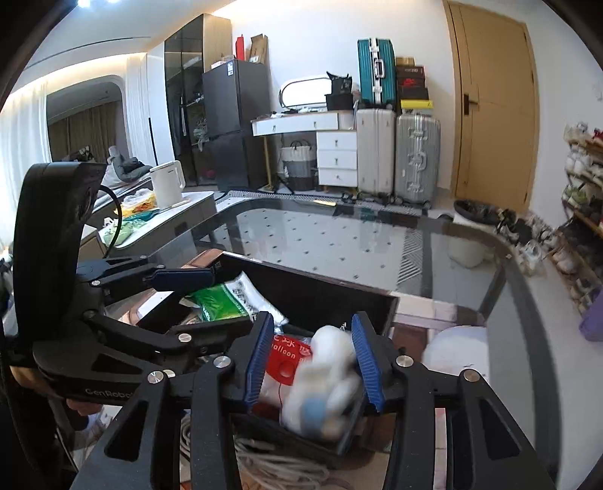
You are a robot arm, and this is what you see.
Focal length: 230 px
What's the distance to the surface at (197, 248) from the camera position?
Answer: 44.8 centimeters.
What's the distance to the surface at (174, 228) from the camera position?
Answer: 93.1 centimeters.
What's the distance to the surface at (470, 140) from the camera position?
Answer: 155.2 centimeters.
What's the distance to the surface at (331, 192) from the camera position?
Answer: 204.6 centimeters.
